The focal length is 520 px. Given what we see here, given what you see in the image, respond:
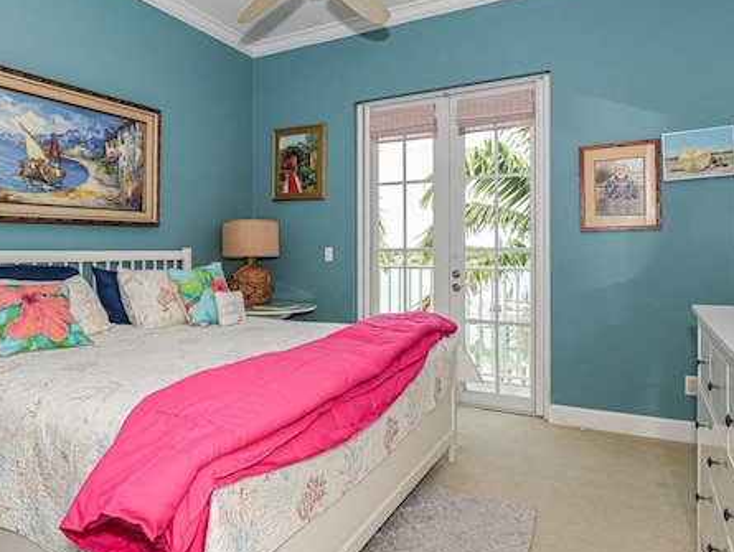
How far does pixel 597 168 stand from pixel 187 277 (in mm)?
2639

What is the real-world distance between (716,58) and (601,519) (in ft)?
8.55

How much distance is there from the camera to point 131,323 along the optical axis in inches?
111

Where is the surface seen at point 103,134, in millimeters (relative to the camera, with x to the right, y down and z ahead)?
(-1648, -886, 3088)

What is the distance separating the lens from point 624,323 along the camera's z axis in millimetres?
3296

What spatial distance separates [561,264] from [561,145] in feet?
2.57

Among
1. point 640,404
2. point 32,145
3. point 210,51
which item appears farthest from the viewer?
point 210,51

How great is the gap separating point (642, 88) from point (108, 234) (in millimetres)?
3465

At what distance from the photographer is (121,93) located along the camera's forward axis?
127 inches

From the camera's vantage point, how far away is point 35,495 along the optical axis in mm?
1398

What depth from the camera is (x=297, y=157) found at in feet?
14.0

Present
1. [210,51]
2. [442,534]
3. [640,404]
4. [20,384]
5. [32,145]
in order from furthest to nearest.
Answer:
[210,51], [640,404], [32,145], [442,534], [20,384]

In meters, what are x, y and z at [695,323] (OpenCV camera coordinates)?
(1.90, 0.27, 3.12)

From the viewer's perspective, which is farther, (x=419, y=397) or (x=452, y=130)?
(x=452, y=130)

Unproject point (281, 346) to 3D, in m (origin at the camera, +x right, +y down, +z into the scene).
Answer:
(-0.37, 0.30, 2.20)

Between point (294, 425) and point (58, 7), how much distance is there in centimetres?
290

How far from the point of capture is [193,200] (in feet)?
12.6

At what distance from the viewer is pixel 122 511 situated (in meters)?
1.02

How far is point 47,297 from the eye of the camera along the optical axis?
223 cm

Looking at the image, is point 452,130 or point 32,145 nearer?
point 32,145

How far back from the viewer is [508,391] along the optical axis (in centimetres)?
376

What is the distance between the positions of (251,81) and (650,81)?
3.08m

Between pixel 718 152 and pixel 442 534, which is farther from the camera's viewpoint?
pixel 718 152
